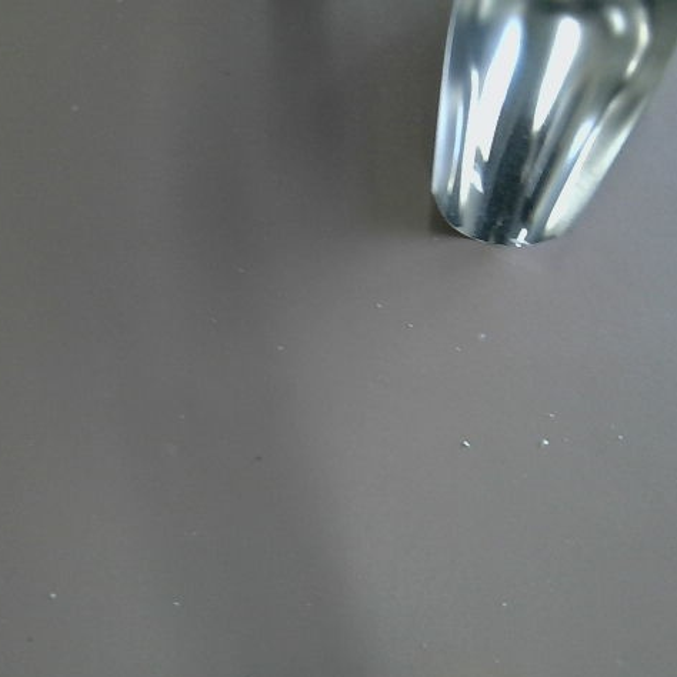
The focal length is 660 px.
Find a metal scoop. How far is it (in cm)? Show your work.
Location: (549, 79)
Edge pixels: (440, 107), (632, 126)
Span in the image = sqrt((632 - 440)**2 + (126 - 107)**2) = 193 px
Physical span ~ 8.8 cm
Distance = focal length * physical span / span in the image = 660 * 8.8 / 193 = 30.1 cm
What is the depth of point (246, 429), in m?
0.342
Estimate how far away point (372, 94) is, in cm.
32.8
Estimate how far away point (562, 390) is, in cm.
33.8
